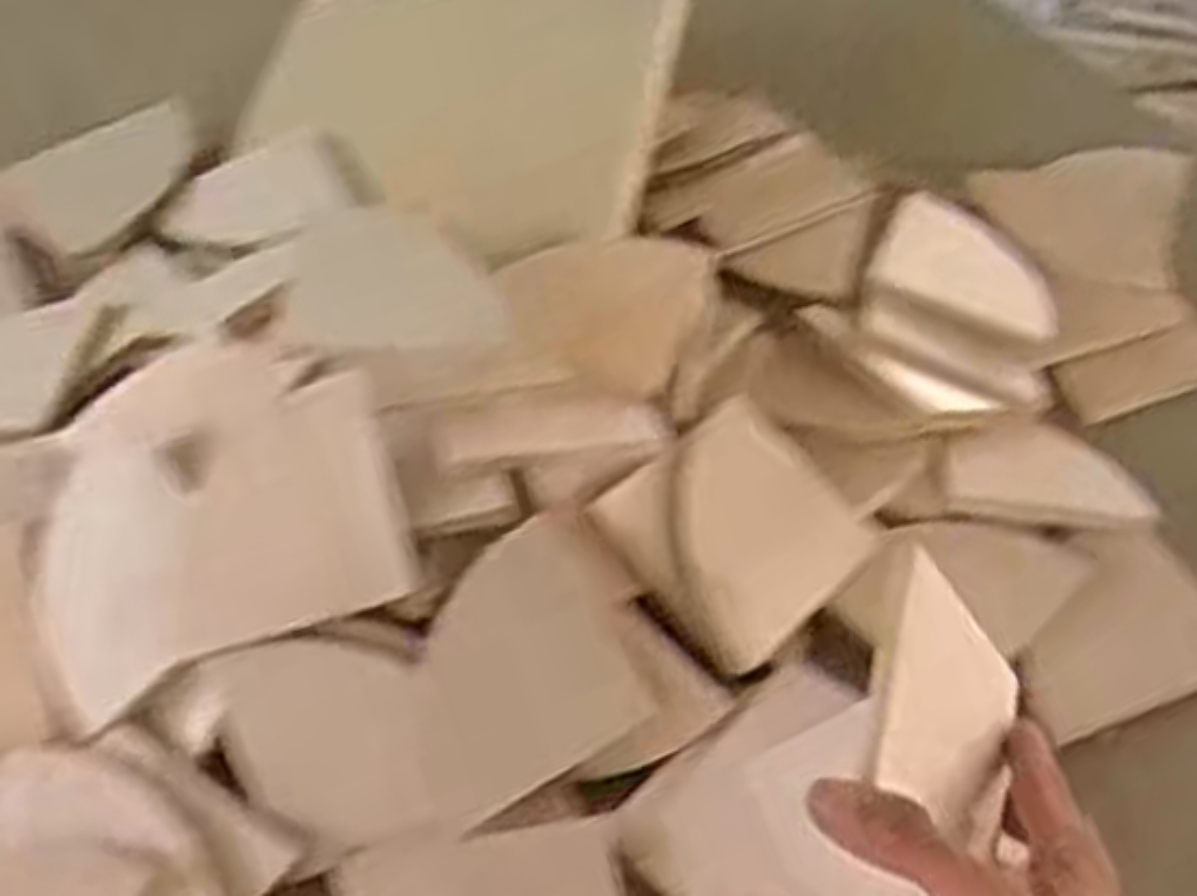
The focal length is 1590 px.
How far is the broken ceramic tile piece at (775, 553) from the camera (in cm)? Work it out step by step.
Edges: (682, 439), (835, 594)
Real size: about 10.0 cm
Size in the image = sqrt((835 - 682)^2 + (594 - 439)^2) = 218 px
Depth = focal length * real size / size in the image = 1590 * 10.0 / 218 = 72.9 cm
